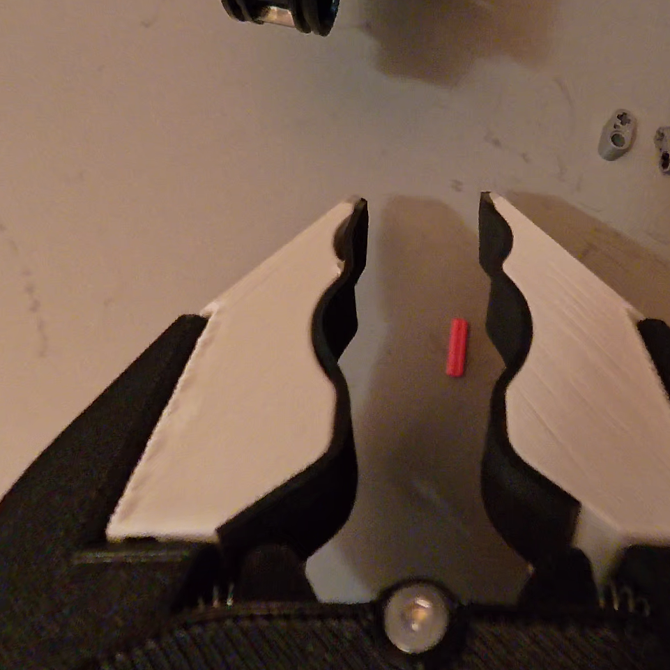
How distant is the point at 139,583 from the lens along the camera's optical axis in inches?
2.61

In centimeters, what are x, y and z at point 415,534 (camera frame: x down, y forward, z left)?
(4.9, 15.0, -2.3)

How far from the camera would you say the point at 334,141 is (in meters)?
0.171

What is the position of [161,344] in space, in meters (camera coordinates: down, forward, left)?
(0.000, 0.095, 0.026)

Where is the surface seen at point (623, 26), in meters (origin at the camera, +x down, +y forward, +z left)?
(-0.112, 0.176, -0.105)

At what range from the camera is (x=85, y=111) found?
175mm

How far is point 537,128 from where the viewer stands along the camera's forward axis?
0.170 metres

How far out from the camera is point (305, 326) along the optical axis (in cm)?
9.5

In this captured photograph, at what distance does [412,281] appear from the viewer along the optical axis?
0.532ft

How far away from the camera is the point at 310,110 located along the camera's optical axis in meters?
0.174

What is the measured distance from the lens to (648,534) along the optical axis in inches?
2.43

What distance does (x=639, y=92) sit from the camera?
17.1cm
